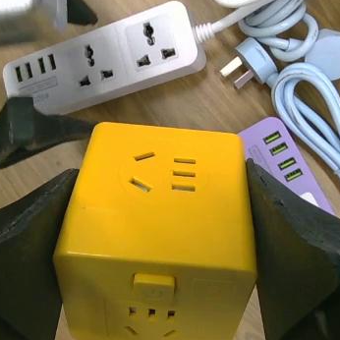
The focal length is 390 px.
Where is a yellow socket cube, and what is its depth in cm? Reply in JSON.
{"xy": [159, 229], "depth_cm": 11.5}
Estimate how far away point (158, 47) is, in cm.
28.0
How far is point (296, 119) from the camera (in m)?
0.285
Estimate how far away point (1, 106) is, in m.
0.342
